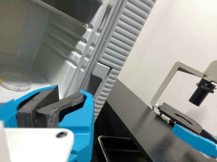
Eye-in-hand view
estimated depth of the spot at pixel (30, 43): 32 centimeters
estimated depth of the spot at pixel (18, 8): 27 centimeters
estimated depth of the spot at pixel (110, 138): 52 centimeters
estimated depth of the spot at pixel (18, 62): 32 centimeters
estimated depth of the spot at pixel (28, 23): 30 centimeters
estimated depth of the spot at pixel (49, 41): 34 centimeters
